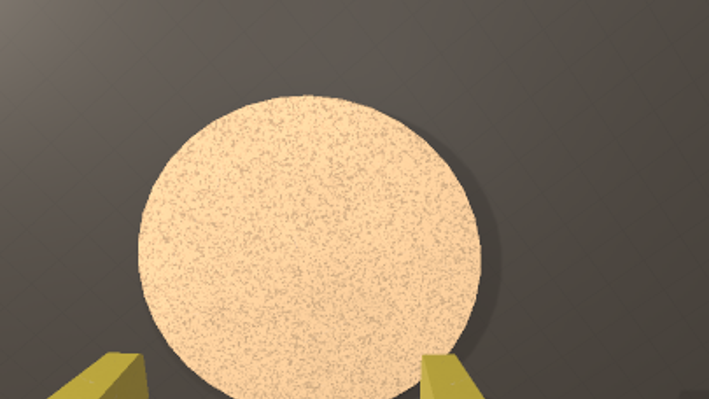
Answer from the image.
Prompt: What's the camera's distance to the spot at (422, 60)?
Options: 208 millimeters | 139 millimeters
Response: 139 millimeters

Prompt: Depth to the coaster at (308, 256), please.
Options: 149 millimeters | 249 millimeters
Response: 149 millimeters

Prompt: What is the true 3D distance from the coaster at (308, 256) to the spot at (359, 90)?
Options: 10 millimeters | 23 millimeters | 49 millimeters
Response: 49 millimeters

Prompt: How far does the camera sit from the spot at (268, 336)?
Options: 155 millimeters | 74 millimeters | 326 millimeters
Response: 155 millimeters

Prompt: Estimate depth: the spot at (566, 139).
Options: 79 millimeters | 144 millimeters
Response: 144 millimeters

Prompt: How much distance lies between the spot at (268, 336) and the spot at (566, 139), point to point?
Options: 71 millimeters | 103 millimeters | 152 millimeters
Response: 103 millimeters

